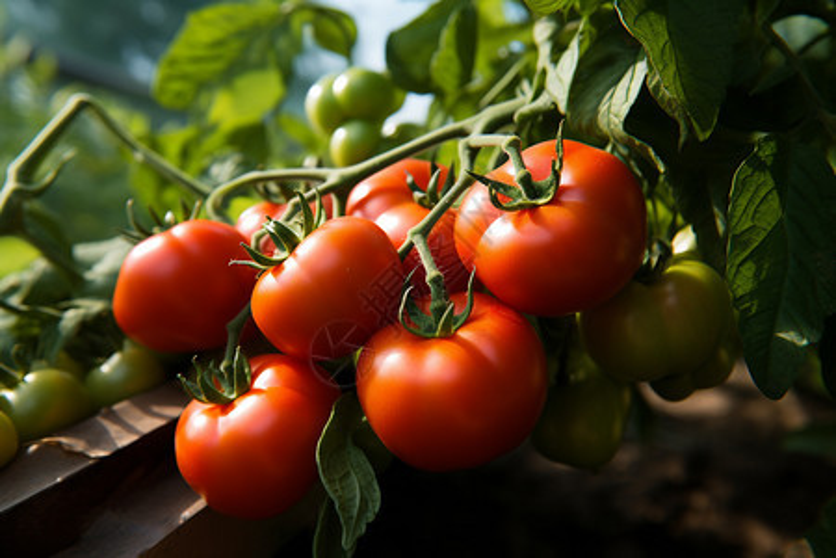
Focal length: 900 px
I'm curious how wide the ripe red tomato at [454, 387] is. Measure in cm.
To grasp the ripe red tomato at [454, 387], the gripper must open about 6.8 cm.
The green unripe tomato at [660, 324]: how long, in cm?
At its longest, the green unripe tomato at [660, 324] measures roughly 6.4 cm.
